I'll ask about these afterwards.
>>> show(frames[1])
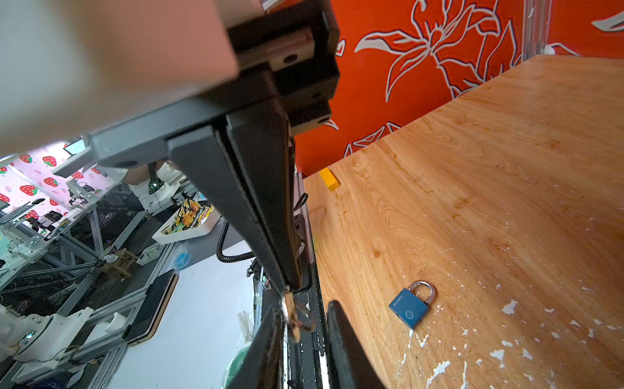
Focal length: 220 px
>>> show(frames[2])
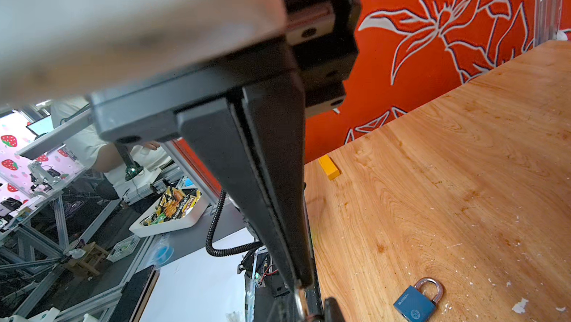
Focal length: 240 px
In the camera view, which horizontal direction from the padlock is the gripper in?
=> Left
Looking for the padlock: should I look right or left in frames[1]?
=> Right
